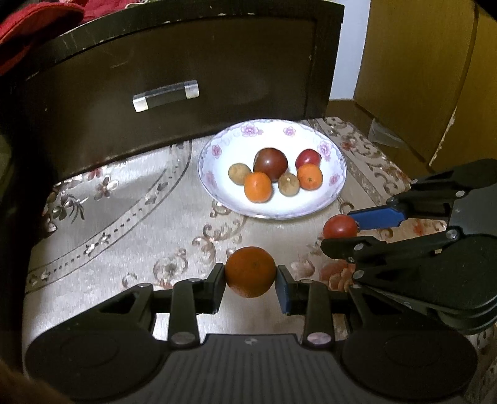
> Width across the orange @ (249, 268), please.
Measured across, the orange @ (249, 268) comes to 3.2 cm.
> Please report the distance between the lens and the drawer handle.
The drawer handle is at a depth of 26.4 cm.
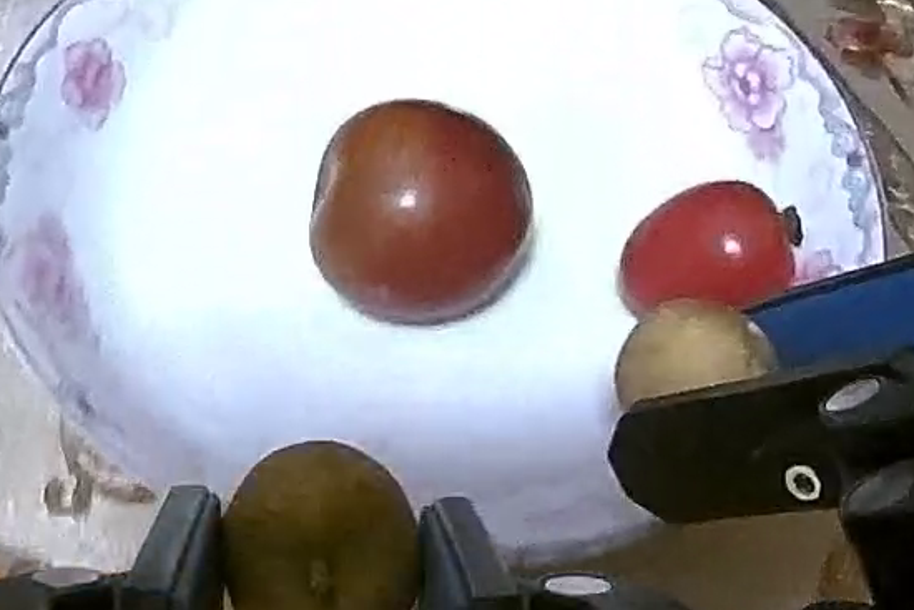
> Width across the large dark red tomato @ (426, 201), please.
Measured across, the large dark red tomato @ (426, 201) comes to 4.1 cm.
> Please report the distance between the lens and the large dark red tomato @ (426, 201).
The large dark red tomato @ (426, 201) is at a depth of 22.4 cm.
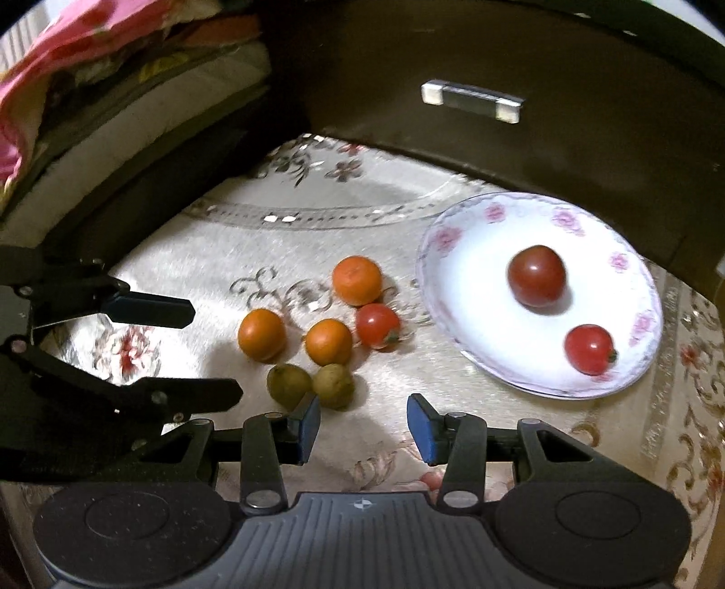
> Width across the brown-green fruit @ (333, 383), please.
Measured across, the brown-green fruit @ (333, 383) comes to 2.4 cm.
> Please report the distance between the lens and the white floral-rimmed plate.
The white floral-rimmed plate is at a depth of 24.4 cm.
